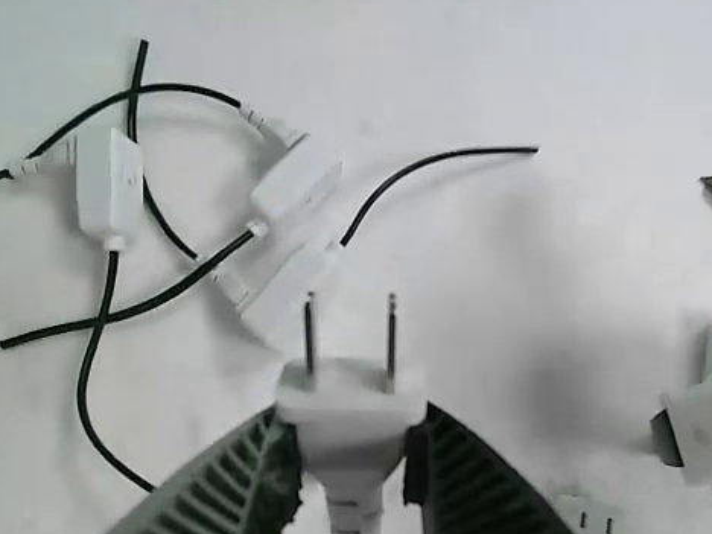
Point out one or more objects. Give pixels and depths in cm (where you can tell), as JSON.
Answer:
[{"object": "plug", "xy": [346, 419]}, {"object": "table", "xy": [589, 40], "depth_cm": 38.2}]

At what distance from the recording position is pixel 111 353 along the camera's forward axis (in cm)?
31.9

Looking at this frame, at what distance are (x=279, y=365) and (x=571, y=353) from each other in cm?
14.5

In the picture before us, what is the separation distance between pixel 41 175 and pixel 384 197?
0.17 meters

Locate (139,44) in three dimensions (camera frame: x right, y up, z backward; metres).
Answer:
(-0.112, 0.115, -0.362)

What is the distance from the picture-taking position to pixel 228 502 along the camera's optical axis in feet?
0.31

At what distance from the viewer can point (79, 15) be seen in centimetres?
36.0

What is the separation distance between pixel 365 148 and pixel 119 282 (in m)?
0.14

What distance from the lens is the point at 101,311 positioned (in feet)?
1.05

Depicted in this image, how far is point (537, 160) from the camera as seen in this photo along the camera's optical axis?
365mm

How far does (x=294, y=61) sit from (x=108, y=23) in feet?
0.32

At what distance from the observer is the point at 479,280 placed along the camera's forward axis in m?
0.35

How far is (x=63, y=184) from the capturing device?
1.101 ft

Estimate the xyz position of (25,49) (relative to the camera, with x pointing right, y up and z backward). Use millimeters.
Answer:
(-167, 110, -353)

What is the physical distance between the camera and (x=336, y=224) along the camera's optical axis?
34.8cm
